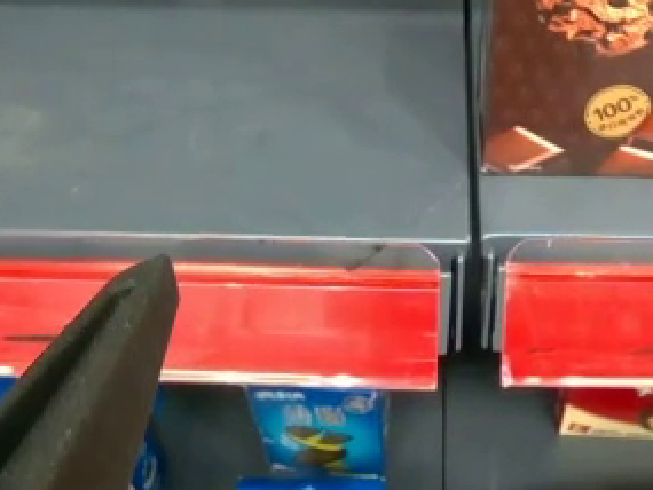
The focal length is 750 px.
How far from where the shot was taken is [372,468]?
1.766ft

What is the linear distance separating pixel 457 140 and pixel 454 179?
20 millimetres

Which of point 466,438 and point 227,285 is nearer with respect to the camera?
point 227,285

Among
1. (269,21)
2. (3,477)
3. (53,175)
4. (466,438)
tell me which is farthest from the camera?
(466,438)

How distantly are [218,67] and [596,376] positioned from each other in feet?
0.588

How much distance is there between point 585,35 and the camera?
20.2 cm

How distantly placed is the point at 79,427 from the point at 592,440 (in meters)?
0.554

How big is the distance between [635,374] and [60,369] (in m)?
0.178

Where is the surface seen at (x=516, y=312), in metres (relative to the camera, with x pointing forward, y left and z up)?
(0.218, -0.057, -0.020)

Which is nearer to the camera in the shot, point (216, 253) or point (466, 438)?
point (216, 253)

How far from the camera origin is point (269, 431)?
52.3cm

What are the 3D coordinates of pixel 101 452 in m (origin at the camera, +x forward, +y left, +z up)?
(0.094, 0.027, -0.026)

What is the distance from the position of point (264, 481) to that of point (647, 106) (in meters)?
0.326

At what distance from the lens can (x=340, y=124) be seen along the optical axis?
0.878ft

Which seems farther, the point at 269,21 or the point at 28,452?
the point at 269,21

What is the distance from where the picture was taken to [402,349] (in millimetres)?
227

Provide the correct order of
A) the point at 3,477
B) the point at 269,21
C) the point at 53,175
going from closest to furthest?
1. the point at 3,477
2. the point at 53,175
3. the point at 269,21

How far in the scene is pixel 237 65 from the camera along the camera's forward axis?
29.7 cm

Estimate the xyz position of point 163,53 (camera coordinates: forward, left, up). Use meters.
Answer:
(0.307, 0.061, 0.073)

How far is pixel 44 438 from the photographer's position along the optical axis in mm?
87

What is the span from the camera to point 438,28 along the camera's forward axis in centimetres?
30.6

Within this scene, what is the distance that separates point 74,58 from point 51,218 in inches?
3.54

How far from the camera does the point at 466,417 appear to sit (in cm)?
59.8
